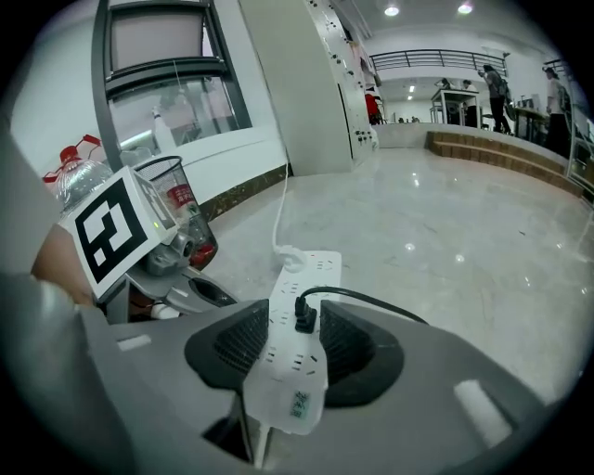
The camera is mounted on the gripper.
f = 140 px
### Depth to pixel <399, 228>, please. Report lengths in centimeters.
25.4 cm.

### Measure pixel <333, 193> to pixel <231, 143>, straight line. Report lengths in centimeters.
57.6 cm.

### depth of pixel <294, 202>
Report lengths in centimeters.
51.7 cm.

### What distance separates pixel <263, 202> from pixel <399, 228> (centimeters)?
53.1 cm.

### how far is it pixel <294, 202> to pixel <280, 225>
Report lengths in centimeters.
15.8 cm.

